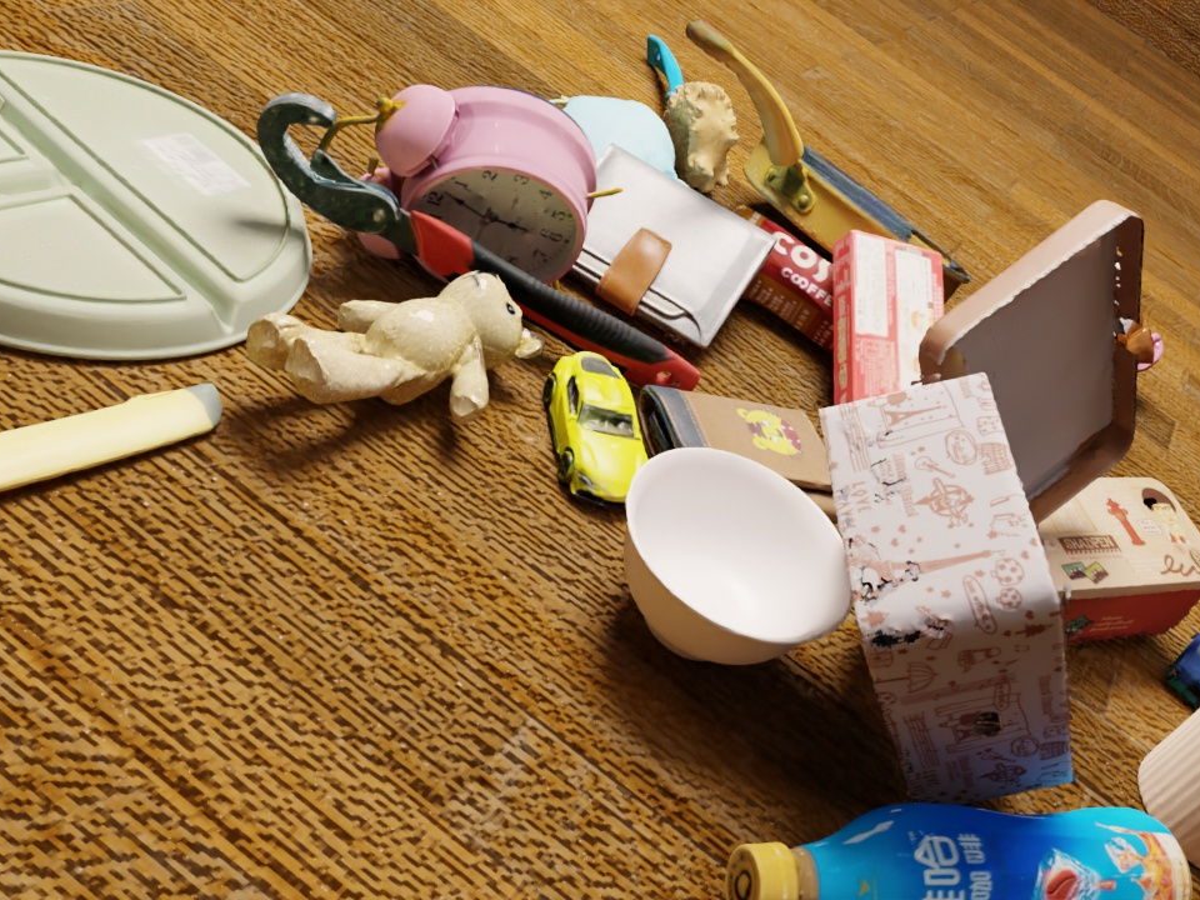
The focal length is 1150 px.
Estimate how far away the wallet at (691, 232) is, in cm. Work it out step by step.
Edges: (597, 163), (762, 263)
Physical span ≈ 12.6 cm
Span in pixels = √((762 - 597)² + (263 - 163)²) = 193 px
Distance = focal length × physical span / span in pixels = 1150 × 12.6 / 193 = 75.1 cm
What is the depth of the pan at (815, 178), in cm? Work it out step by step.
Edges: (686, 34), (953, 293)
Physical span ≈ 26.6 cm
Span in pixels = √((953 - 686)² + (293 - 34)²) = 372 px
Distance = focal length × physical span / span in pixels = 1150 × 26.6 / 372 = 82.2 cm
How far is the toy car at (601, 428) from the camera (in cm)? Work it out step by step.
Edges: (581, 351), (614, 505)
Physical span ≈ 8.6 cm
Span in pixels = √((614 - 581)² + (505 - 351)²) = 157 px
Distance = focal length × physical span / span in pixels = 1150 × 8.6 / 157 = 63.0 cm
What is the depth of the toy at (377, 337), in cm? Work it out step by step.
Edges: (253, 362), (520, 305)
Physical span ≈ 13.5 cm
Span in pixels = √((520 - 253)² + (362 - 305)²) = 273 px
Distance = focal length × physical span / span in pixels = 1150 × 13.5 / 273 = 56.9 cm
